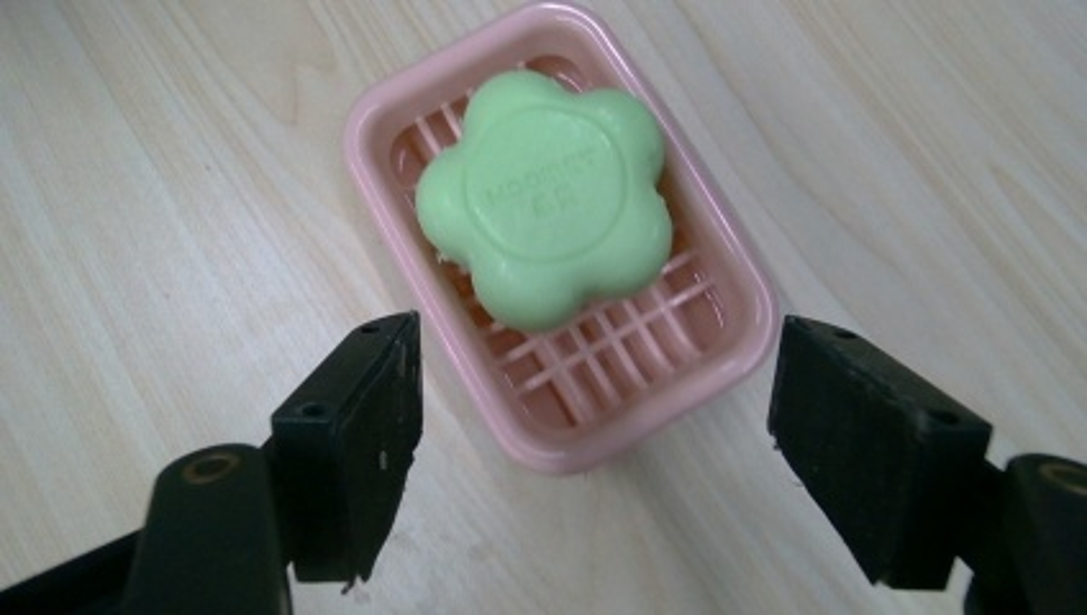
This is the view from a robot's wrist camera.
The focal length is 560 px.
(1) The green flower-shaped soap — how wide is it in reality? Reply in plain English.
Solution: Roughly 5.7 centimetres.
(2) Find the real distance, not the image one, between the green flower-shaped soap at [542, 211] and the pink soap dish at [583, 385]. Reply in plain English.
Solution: Approximately 5.7 centimetres.
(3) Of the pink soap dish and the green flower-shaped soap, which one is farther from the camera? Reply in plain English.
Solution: The pink soap dish is the more distant one.
